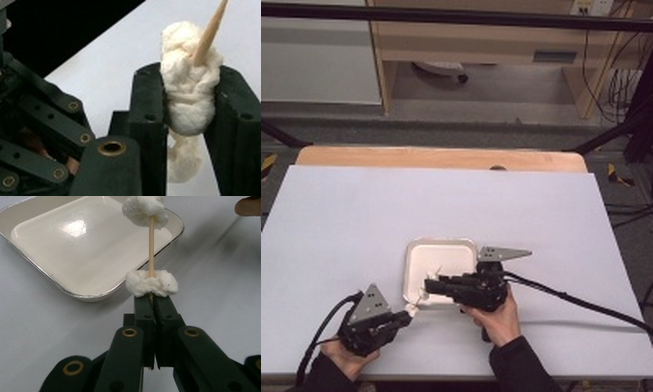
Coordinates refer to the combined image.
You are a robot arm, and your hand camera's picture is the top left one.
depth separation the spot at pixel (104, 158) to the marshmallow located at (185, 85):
2.7 cm
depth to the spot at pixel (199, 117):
9.1 cm
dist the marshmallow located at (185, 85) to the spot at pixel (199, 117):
1.0 cm
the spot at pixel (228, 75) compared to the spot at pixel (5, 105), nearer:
the spot at pixel (228, 75)
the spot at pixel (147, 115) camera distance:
7.9 cm
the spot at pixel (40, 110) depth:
20.1 cm
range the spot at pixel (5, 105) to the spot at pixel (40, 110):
2.3 cm
